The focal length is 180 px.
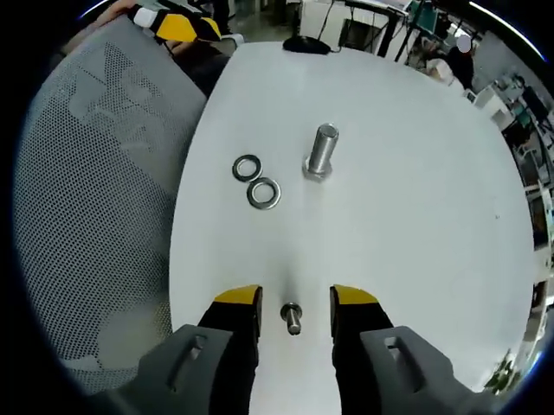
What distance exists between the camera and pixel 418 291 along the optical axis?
0.166 metres

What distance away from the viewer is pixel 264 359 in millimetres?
141

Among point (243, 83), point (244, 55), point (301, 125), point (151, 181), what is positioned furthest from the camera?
point (244, 55)

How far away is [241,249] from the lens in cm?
17.9

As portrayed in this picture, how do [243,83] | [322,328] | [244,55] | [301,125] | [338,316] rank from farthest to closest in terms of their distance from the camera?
[244,55] → [243,83] → [301,125] → [322,328] → [338,316]

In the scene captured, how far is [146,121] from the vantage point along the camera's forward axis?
160mm

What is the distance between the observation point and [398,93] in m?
0.285

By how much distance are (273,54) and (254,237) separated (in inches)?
15.85

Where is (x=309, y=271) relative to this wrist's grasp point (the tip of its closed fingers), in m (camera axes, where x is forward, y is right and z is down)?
(0.047, 0.010, 0.009)

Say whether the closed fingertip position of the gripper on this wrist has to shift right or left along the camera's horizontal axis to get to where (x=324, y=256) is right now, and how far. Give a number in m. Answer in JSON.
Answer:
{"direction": "right", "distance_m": 0.026}

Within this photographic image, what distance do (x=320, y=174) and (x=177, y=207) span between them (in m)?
0.170

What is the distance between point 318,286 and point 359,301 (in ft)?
0.300

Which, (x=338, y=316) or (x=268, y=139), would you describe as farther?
(x=268, y=139)

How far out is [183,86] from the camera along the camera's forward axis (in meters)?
0.205

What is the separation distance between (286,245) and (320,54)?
0.429 meters

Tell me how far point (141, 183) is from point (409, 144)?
38.3 cm

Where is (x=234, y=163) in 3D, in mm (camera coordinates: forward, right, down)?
(207, -63, -51)

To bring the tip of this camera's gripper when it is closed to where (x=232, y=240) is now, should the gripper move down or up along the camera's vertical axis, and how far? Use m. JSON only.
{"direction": "up", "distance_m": 0.021}

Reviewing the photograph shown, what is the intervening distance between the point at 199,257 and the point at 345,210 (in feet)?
0.547

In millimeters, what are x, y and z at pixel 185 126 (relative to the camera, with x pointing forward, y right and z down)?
(226, -154, -122)

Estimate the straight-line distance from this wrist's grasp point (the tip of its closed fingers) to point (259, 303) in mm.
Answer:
43

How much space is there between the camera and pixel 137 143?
0.152 meters

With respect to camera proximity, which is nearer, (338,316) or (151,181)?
(338,316)

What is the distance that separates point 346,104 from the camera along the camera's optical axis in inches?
10.00

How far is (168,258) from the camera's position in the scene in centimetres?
19.4

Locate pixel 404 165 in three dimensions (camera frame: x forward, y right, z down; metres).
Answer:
(0.221, 0.168, -0.060)

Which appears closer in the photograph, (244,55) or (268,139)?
(268,139)
